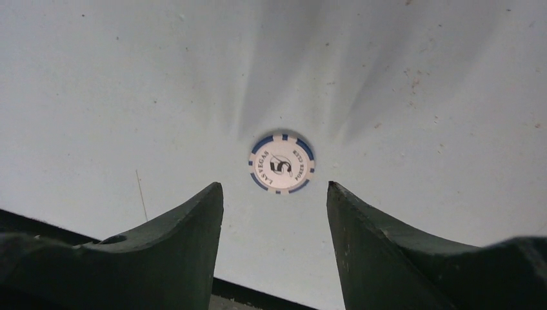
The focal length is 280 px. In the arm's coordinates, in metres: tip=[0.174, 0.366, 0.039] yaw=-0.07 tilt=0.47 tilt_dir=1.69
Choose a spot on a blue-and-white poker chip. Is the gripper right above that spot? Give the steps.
Blue-and-white poker chip: at (282, 161)
Going straight down, the gripper lands at: (278, 168)
Error right in the picture: about 0.003 m
Error up in the picture: about 0.005 m
Picture right, in the arm's axes = (cos(yaw), sin(yaw)) = (cos(-0.07), sin(-0.07)) = (0.998, -0.070)
Picture up, in the arm's axes = (-sin(yaw), cos(yaw)) = (0.070, 0.998)
Move = error right * picture right + error up * picture up = 0.003 * (0.998, -0.070) + 0.005 * (0.070, 0.998) = (0.003, 0.005) m
Goal = tip + move = (0.174, 0.366) + (0.003, 0.005) = (0.177, 0.371) m
Distance to move = sqrt(0.003^2 + 0.005^2) = 0.006 m
Lined up (within 0.02 m)? 0.006 < 0.02, so yes
